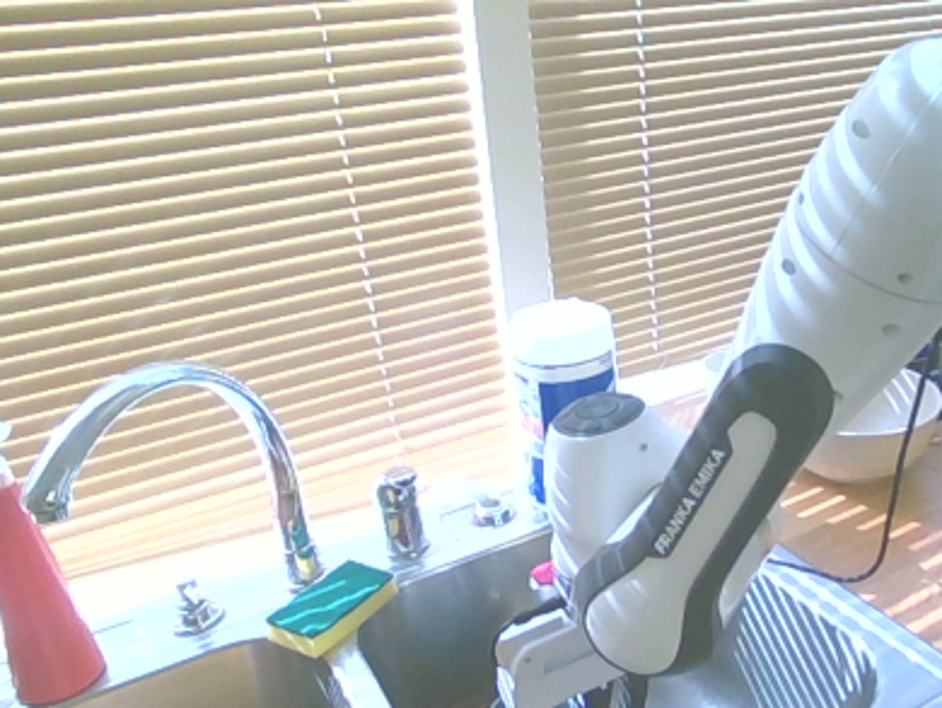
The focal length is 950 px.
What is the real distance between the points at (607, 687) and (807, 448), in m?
0.377
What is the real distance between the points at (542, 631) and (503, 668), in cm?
4.2
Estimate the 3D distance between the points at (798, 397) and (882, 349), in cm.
5.4
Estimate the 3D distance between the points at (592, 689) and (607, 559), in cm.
24.9
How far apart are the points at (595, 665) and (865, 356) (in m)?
0.394
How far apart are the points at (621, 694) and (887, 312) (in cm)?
47.0
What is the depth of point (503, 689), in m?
0.761
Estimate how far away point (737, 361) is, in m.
0.528
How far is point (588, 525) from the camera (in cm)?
69.5
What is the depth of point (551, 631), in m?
0.750
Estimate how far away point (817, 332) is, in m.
0.514
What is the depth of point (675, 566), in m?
0.572
